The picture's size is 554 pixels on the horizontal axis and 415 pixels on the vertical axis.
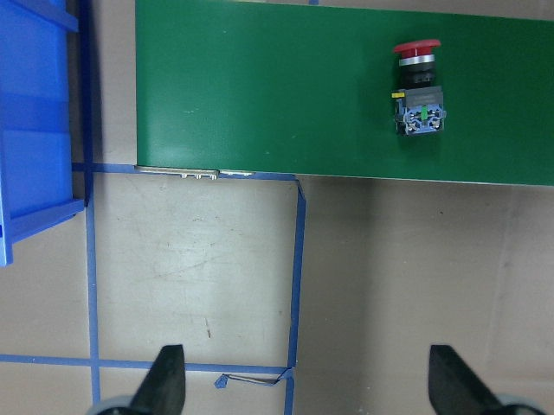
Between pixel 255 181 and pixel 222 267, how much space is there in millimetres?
109

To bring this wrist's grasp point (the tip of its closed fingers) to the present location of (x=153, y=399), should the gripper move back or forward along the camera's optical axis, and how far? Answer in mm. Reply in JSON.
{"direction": "back", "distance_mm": 49}

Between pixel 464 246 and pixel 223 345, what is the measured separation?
0.310 metres

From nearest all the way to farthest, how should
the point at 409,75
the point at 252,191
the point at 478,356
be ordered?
the point at 409,75
the point at 252,191
the point at 478,356

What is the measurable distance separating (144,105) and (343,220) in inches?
9.62

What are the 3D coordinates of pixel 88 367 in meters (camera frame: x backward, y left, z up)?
(-0.492, 0.234, -0.194)

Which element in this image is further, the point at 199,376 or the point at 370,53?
the point at 199,376

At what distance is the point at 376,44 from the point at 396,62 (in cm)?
2.4

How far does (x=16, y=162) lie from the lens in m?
0.344

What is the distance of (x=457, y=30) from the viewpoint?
362mm

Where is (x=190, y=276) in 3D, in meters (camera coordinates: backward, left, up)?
(-0.473, 0.105, -0.079)

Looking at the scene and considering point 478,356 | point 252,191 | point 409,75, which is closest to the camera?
point 409,75

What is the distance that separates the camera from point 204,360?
492mm

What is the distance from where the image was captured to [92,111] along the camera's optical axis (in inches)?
17.22

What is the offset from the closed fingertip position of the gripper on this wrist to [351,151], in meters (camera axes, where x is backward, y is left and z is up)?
(-0.219, -0.055, 0.112)

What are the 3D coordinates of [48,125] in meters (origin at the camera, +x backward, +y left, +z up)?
(-0.394, 0.227, 0.082)

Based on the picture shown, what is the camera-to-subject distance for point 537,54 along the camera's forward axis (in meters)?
0.366

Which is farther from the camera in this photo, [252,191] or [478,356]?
[478,356]

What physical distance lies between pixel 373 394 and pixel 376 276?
15.6 centimetres

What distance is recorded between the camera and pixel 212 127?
1.228 feet

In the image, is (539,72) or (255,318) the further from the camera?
(255,318)

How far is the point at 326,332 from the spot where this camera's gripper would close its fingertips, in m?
0.342

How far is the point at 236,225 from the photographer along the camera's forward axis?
1.517 ft

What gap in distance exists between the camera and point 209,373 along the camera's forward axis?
0.495m

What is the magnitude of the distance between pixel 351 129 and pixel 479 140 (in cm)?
12.2

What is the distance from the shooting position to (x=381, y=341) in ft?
1.608

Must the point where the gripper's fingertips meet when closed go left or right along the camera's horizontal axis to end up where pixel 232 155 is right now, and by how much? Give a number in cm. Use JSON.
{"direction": "left", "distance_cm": 5.7}
